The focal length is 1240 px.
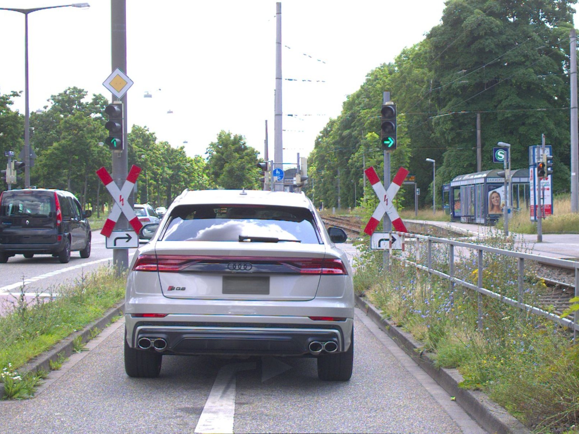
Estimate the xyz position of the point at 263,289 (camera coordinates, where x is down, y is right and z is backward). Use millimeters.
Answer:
(575, -206, -9894)

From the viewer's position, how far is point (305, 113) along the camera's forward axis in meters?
57.4

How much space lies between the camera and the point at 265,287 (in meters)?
9.98

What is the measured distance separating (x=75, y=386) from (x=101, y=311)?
5134 millimetres

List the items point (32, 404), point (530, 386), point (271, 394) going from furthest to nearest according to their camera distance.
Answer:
point (271, 394)
point (32, 404)
point (530, 386)

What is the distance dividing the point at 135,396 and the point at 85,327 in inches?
159

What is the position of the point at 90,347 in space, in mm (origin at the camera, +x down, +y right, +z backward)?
(1341, -2062, -12859)

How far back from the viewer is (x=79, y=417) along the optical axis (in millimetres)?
9210

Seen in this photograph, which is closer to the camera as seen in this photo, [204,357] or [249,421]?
[249,421]

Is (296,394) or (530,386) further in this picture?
(296,394)

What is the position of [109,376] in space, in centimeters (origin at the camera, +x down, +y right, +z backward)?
(139, -158, -1089)

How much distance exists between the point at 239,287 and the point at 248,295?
14cm

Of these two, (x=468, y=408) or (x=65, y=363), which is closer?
(x=468, y=408)

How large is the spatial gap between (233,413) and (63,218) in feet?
69.0

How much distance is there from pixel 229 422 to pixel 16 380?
6.35 ft

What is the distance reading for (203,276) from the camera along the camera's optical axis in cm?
995

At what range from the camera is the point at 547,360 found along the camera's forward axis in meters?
7.79

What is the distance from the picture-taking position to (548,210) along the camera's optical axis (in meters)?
54.1

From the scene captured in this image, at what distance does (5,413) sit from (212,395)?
182cm

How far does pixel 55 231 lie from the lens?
2959 centimetres

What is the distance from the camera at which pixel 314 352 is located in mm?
9843

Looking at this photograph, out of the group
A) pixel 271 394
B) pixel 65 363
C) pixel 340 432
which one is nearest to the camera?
pixel 340 432

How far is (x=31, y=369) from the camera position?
10.1m
